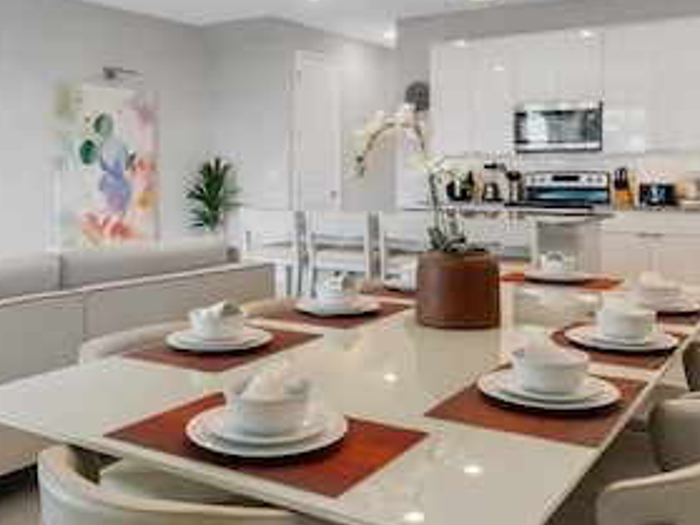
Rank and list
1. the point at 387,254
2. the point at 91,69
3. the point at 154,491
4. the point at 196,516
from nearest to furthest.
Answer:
the point at 196,516 < the point at 154,491 < the point at 387,254 < the point at 91,69

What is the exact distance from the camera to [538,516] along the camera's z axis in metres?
0.98

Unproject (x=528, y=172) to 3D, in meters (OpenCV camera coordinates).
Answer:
(1.59, -0.82, 6.93)

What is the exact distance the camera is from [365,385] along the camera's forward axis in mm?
1543

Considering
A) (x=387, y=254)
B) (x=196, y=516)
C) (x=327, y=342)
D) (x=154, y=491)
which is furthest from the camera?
(x=387, y=254)

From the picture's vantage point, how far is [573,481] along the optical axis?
1.09 m

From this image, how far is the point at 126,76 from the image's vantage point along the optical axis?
6.88 meters

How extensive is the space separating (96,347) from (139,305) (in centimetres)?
126

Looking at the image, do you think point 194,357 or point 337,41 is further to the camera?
point 337,41

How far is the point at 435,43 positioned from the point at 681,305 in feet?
17.1

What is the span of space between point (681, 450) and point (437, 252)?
0.80 metres

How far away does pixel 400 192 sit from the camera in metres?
7.40

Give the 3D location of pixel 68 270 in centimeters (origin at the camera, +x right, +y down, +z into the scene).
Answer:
(-108, 3, 292)

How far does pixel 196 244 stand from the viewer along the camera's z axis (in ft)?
11.6

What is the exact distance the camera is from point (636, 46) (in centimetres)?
608

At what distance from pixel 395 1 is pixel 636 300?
4.90m

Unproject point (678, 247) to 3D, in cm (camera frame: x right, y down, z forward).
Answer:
(245, -12, 584)

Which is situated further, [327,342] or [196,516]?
[327,342]

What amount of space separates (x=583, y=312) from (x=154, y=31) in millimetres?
5968

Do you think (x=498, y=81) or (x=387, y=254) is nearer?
(x=387, y=254)

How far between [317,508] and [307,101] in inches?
276

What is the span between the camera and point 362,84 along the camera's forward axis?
880cm

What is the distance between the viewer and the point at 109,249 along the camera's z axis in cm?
310
